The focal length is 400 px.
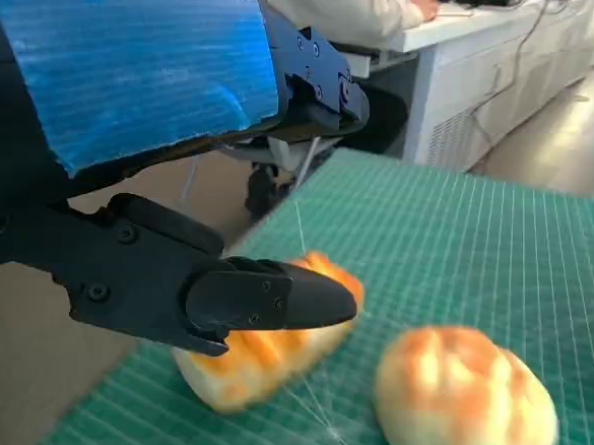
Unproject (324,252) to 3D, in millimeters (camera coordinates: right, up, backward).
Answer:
(21, -23, -304)

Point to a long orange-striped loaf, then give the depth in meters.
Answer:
(260, 358), 0.190 meters

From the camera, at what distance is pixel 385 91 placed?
1152mm

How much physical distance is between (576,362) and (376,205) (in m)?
0.19

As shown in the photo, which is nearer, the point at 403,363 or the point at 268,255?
the point at 403,363

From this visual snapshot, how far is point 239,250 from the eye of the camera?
0.998ft

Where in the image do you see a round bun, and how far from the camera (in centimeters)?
(467, 403), 15.6 centimeters

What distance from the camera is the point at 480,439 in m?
0.15

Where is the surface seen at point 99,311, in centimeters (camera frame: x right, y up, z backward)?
(-3.9, -1.7, -7.6)

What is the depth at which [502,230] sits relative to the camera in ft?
1.10

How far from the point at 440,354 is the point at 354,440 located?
5.9cm

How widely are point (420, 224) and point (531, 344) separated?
0.422 feet

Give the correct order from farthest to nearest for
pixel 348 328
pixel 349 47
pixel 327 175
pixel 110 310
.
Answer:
pixel 349 47
pixel 327 175
pixel 348 328
pixel 110 310

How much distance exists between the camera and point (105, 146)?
0.06 m

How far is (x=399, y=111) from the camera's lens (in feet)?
3.73

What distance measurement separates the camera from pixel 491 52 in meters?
1.29

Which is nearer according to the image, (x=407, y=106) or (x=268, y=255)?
(x=268, y=255)

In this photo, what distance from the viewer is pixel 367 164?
1.393 ft
